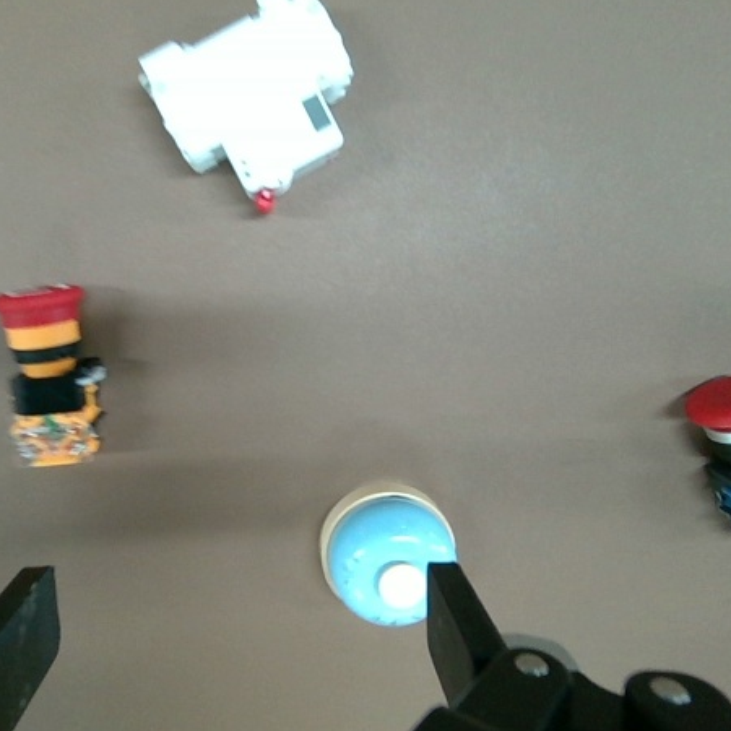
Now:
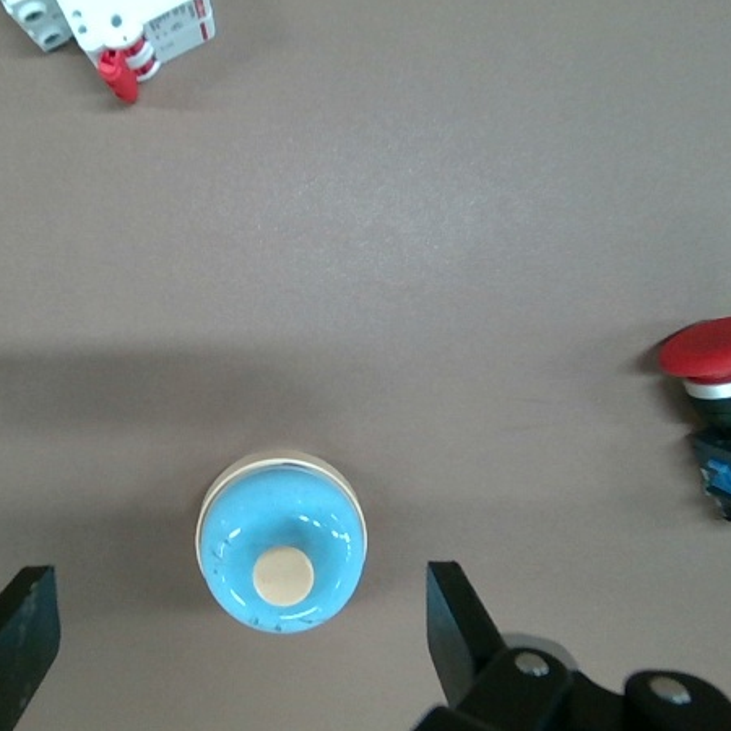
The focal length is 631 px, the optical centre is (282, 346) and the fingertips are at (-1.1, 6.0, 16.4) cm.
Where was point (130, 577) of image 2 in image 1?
[270, 584]
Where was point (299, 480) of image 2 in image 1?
[403, 508]
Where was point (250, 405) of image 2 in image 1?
[361, 449]
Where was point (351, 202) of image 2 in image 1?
[442, 288]
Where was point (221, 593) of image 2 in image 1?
[350, 599]
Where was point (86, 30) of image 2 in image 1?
[250, 174]
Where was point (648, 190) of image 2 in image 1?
[679, 274]
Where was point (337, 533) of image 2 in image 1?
[434, 548]
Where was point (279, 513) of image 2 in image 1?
[391, 536]
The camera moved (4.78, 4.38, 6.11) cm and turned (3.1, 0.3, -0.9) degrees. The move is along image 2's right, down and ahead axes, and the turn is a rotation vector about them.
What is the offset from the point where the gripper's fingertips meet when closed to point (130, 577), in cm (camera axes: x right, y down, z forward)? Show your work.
Same point in image 1: (270, 584)
Lens distortion: small
Without the rotation = (270, 584) rotated by (-3.1, -0.3, 0.9) degrees = (262, 624)
Shift in x = 262 − 130 = 132 px
Pixels from centre = 262 − 282 = -20 px
Depth = (focal length × move right − pixels from centre × move ahead) / shift = (631 × 4.78 − (-20) × 6.11) / 132 = (3016.18 − (-122.2)) / 132 = 3138.38 / 132 = 23.8 cm
Right of the camera = (x − centre x) × depth / focal length = (130 − 282) × 23.8 / 631 = -5.7 cm
Down from the camera = (y − centre y) × depth / focal length = (577 − 346) × 23.8 / 631 = 8.7 cm
From the fingertips = (right, down, depth) − fingertips = (-5.7, 8.7, 23.8) − (-1.1, 6.0, 16.4) = (-4.6, 2.7, 7.4) cm
Between the fingers? no
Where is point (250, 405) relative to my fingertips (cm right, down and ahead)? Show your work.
Same point in image 1: (361, 449)
Lens distortion: small
Without the rotation = (361, 449) rotated by (-3.1, -0.3, 0.9) degrees = (357, 486)
Shift in x = 357 − 250 = 107 px
Pixels from centre = 357 − 282 = 75 px
Depth = (focal length × move right − pixels from centre × move ahead) / shift = (631 × 4.78 − 75 × 6.11) / 107 = (3016.18 − 458.25) / 107 = 2557.93 / 107 = 23.9 cm
Right of the camera = (x − centre x) × depth / focal length = (250 − 282) × 23.9 / 631 = -1.2 cm
Down from the camera = (y − centre y) × depth / focal length = (405 − 346) × 23.9 / 631 = 2.2 cm
From the fingertips = (right, down, depth) − fingertips = (-1.2, 2.2, 23.9) − (-1.1, 6.0, 16.4) = (-0.1, -3.8, 7.5) cm
Between the fingers? no
